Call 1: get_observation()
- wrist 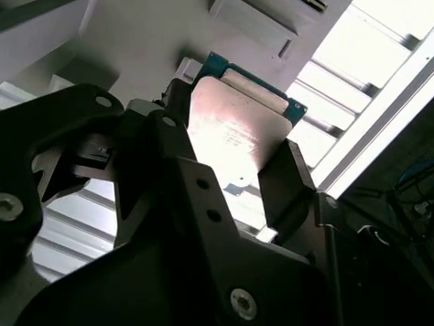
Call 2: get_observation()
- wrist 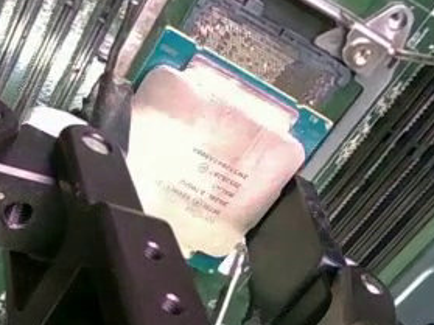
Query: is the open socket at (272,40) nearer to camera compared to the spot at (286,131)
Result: no
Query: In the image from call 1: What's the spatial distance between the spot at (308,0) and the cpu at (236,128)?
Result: 10.5 centimeters
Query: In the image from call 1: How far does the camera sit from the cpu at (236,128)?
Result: 14.8 centimeters
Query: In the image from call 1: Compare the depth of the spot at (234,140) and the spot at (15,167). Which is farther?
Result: the spot at (234,140)
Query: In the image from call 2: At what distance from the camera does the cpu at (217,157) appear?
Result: 15.0 centimeters
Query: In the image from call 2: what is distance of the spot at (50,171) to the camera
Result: 10.8 centimeters
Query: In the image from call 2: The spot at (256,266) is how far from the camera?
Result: 15.5 centimeters
